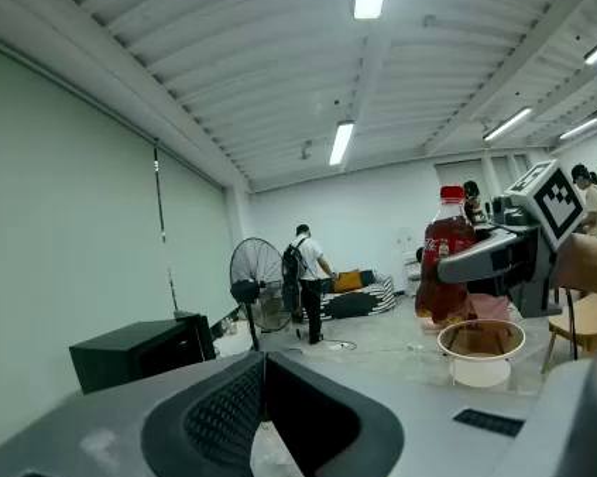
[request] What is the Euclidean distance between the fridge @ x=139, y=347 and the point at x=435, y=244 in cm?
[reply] 71 centimeters
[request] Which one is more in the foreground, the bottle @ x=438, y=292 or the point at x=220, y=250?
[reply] the bottle @ x=438, y=292
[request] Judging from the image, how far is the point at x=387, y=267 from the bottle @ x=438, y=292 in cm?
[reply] 416 centimeters
